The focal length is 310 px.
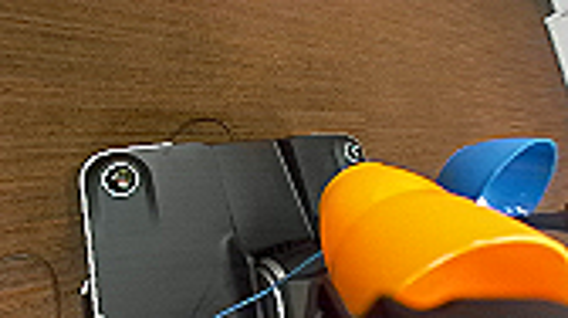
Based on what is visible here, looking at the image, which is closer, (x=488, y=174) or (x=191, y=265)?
(x=488, y=174)

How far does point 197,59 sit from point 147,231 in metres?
0.566

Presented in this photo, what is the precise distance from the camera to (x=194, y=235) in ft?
1.711

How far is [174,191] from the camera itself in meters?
0.533

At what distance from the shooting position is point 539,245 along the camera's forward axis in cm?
12.2

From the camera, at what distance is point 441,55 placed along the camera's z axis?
1.411 m

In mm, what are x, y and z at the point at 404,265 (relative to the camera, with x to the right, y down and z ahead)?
(48, 43, 122)

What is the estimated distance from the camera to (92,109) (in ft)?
2.421

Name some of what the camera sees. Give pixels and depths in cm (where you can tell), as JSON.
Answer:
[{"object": "wide dark plate", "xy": [194, 228], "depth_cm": 52.5}, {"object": "orange bowl", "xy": [424, 241], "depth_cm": 12.4}, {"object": "thin blue cable", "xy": [245, 302]}]

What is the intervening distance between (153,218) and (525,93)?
213.6 centimetres

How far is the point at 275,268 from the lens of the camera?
0.486m

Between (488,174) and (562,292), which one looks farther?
(488,174)

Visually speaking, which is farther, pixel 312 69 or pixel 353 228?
pixel 312 69

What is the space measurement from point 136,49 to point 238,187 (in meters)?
0.512

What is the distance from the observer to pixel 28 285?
585mm

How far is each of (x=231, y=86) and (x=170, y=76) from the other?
0.549 ft

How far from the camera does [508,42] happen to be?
6.061ft

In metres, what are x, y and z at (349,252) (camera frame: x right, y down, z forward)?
(0.033, 0.047, 0.153)
